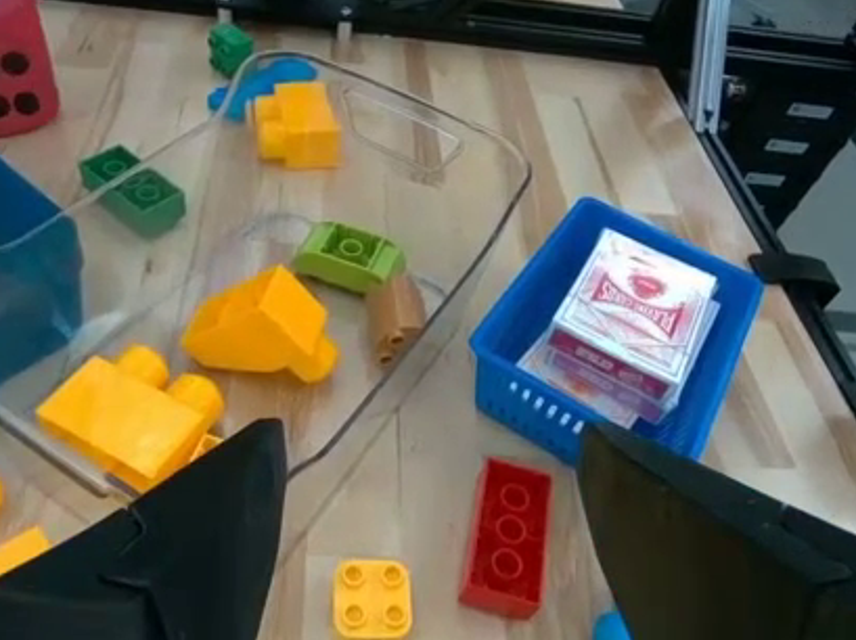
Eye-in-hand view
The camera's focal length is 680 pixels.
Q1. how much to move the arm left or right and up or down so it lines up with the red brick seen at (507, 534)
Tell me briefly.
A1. 4.7 cm right and 13.1 cm down, roughly.

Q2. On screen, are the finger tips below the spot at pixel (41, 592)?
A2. No.

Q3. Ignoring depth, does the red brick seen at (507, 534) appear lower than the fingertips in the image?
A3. Yes.

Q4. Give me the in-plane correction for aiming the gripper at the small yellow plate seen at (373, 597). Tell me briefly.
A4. Correction is 1.3 cm left and 13.9 cm down.

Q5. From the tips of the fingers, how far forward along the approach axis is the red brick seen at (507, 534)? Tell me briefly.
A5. Around 15.9 cm forward.

